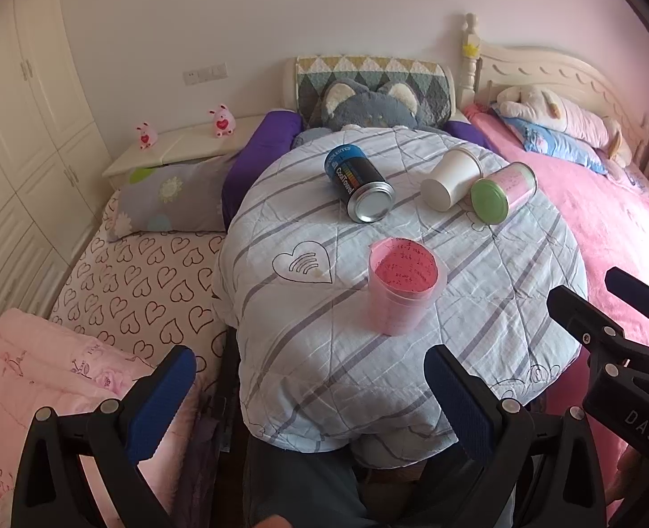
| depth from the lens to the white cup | 33.9 cm |
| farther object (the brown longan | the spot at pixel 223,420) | no brown longan in view |
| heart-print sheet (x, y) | 135,287 |
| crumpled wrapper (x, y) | not in the image |
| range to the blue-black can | 31.8 cm |
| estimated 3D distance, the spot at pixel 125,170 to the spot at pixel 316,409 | 150.4 cm |
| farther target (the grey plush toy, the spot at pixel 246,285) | the grey plush toy |
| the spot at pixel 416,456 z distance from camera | 26.2 cm |
